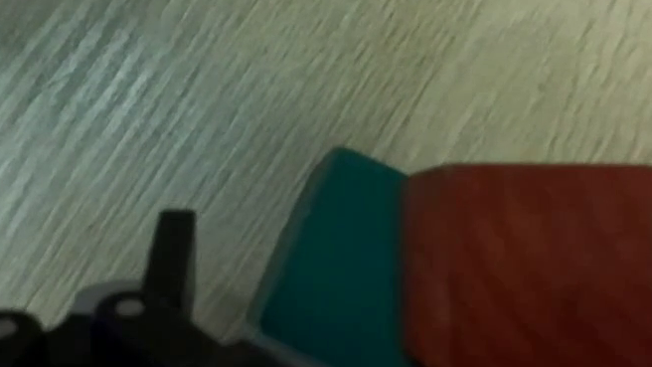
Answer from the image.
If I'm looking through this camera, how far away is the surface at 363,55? 0.248m
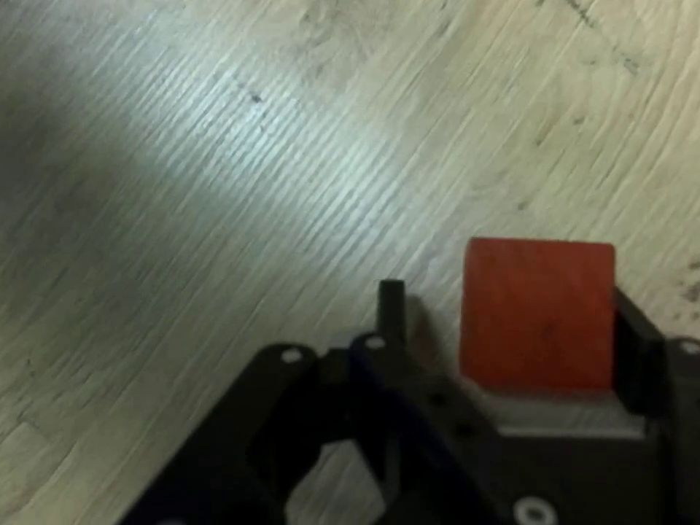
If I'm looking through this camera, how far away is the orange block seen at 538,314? 0.143m
